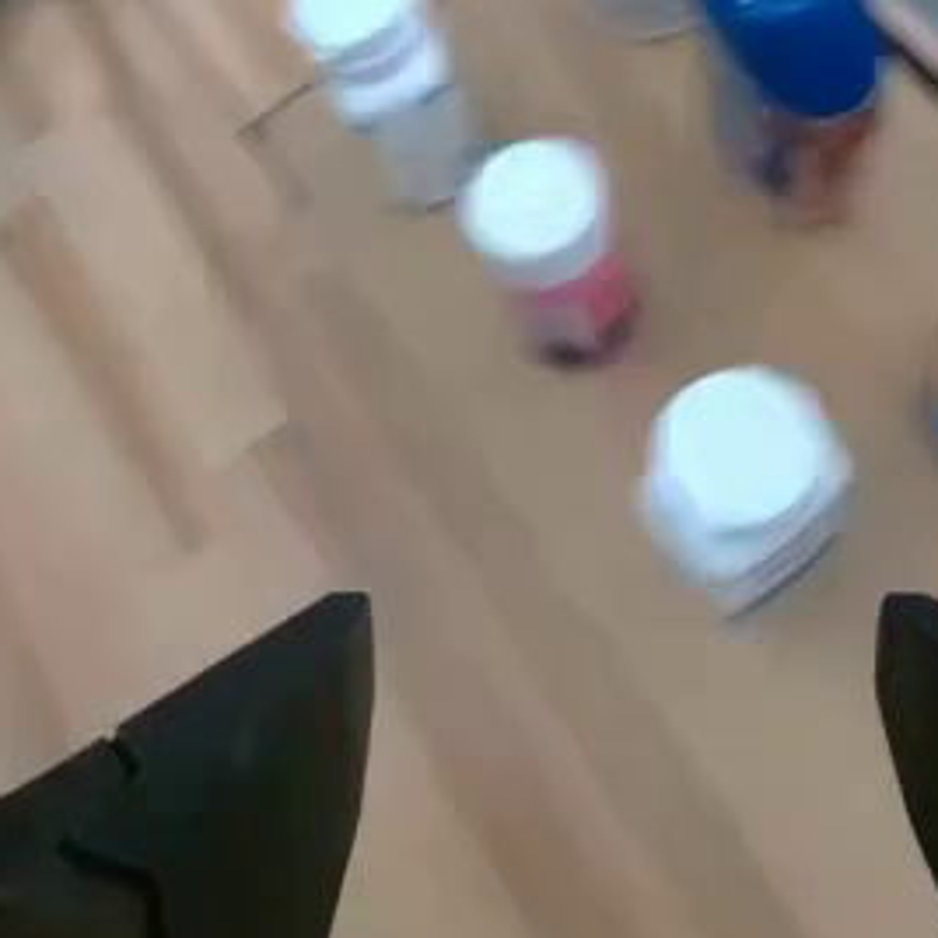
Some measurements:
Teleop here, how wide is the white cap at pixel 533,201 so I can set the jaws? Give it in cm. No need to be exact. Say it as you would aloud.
Four centimetres.
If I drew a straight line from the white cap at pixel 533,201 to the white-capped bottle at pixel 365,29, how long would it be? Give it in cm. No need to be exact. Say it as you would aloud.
Eight centimetres.
